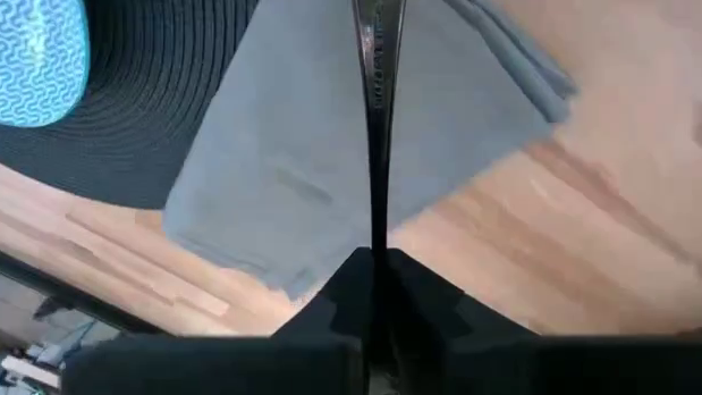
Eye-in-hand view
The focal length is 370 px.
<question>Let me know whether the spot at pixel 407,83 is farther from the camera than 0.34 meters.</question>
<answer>No</answer>
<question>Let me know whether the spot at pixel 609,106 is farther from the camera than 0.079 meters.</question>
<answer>Yes</answer>
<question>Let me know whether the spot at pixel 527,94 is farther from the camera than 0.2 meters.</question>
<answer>No</answer>
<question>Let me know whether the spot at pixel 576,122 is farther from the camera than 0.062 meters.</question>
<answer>Yes</answer>
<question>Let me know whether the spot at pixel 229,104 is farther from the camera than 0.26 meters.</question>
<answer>No</answer>
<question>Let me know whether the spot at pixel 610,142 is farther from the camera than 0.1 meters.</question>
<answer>Yes</answer>
